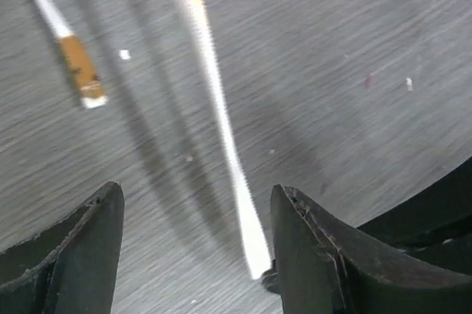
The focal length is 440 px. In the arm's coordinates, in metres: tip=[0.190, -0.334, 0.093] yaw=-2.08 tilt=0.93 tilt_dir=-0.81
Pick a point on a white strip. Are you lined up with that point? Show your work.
White strip: pixel (50, 12)
Where the gripper would land, going straight down: (147, 177)
Offset right in the picture ≈ -0.047 m
Offset up in the picture ≈ 0.079 m
Picture right, in the arm's axes = (cos(yaw), sin(yaw)) = (cos(-2.08), sin(-2.08)) = (-0.487, -0.873)
Picture up, in the arm's axes = (-sin(yaw), cos(yaw)) = (0.873, -0.487)
Move = offset right × picture right + offset up × picture up = -0.047 × (-0.487, -0.873) + 0.079 × (0.873, -0.487) = (0.092, 0.003) m
Goal = tip + move = (0.190, -0.334) + (0.092, 0.003) = (0.282, -0.331) m
Length of the move = √(0.092² + 0.003²) = 0.092 m
Lined up (within 0.02 m)? 0.092 ≥ 0.02, so no
